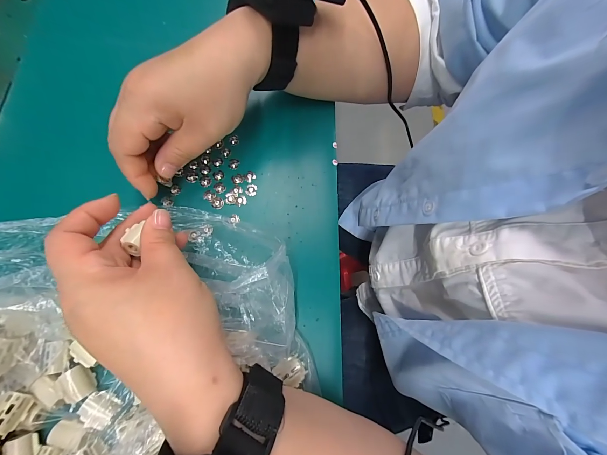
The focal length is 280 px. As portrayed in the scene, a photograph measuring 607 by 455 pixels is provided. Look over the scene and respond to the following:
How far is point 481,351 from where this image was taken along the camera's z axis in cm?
15.5

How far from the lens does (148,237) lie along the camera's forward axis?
17.3 cm

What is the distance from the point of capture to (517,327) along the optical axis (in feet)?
0.481

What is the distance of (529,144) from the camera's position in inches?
6.06

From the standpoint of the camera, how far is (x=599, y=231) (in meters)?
0.147

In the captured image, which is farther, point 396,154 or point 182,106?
point 396,154

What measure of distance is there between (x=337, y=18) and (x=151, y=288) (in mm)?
230

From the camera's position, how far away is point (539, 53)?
0.151 meters

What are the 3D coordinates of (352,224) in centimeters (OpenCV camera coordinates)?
(8.3, -0.6, 46.8)

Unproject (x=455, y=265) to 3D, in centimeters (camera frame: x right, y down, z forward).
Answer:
(10.2, 2.5, 18.4)

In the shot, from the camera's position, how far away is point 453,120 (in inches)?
7.84

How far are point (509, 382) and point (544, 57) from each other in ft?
0.565

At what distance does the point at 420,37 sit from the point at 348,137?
1.061ft

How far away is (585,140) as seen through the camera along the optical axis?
0.137 metres

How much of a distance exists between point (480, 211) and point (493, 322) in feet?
0.224

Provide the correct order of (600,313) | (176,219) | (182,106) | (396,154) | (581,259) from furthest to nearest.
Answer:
1. (396,154)
2. (176,219)
3. (182,106)
4. (581,259)
5. (600,313)

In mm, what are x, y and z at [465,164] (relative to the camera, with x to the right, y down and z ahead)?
(109, -42, 185)

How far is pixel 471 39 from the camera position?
0.220 metres

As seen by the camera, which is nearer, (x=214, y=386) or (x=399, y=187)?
(x=214, y=386)

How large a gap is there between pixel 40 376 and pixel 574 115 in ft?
1.155

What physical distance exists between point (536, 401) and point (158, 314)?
183mm

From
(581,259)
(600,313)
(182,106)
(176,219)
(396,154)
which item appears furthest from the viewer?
(396,154)

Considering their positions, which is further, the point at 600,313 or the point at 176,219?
the point at 176,219
